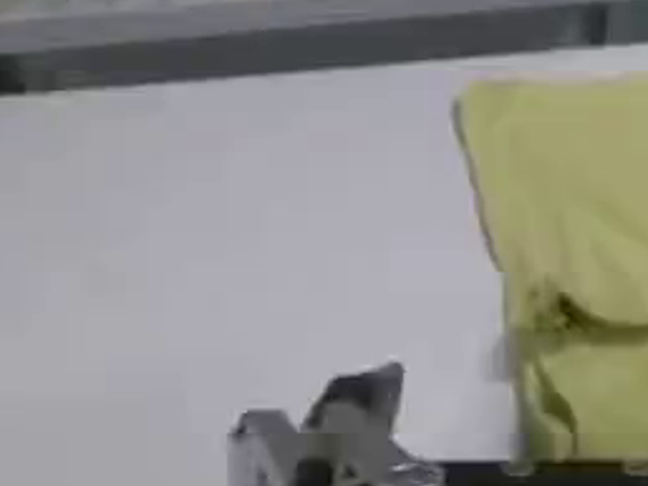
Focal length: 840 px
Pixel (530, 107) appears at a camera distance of 43 centimeters.
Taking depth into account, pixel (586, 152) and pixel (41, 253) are 24 centimeters apart.
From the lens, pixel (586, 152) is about 38 centimeters away.
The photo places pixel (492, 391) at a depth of 26 centimeters.
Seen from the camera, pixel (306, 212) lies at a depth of 37 centimeters.
